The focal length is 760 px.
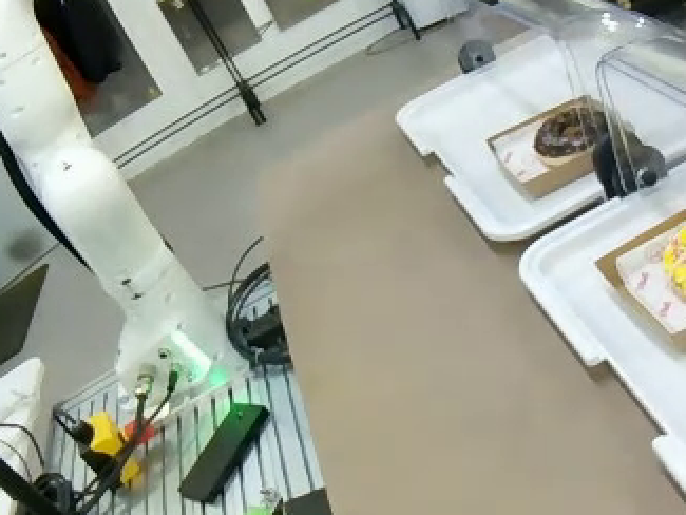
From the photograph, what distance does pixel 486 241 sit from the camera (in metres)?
0.806

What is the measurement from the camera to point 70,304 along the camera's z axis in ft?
11.189

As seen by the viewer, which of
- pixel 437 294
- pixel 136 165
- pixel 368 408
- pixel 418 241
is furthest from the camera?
pixel 136 165

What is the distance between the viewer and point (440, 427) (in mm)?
627

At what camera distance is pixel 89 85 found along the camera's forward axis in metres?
3.974

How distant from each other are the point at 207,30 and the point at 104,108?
71.5cm

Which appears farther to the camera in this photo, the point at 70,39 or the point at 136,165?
the point at 136,165

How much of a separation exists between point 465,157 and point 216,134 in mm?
3416

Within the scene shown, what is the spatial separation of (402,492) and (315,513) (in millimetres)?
242

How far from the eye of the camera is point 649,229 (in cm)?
67.7

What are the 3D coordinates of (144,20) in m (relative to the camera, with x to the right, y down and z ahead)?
(-1.103, -1.286, 3.961)

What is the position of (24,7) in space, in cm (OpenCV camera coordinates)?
(-42.5, -32.8, 91.6)

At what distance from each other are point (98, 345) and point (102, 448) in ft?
6.742

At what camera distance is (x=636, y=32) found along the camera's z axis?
2.133ft

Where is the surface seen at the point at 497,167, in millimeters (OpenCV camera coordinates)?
(183, -109, 904)

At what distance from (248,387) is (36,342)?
254.5 cm

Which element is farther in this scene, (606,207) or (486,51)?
(486,51)

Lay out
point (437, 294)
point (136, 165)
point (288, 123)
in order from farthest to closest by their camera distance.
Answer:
1. point (136, 165)
2. point (288, 123)
3. point (437, 294)

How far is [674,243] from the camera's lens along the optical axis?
61.6cm

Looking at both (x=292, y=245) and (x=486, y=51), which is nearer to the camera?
(x=292, y=245)

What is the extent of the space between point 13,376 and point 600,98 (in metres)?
1.133

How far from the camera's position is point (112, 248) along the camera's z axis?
1.018 m

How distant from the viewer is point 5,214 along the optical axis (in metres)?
4.099
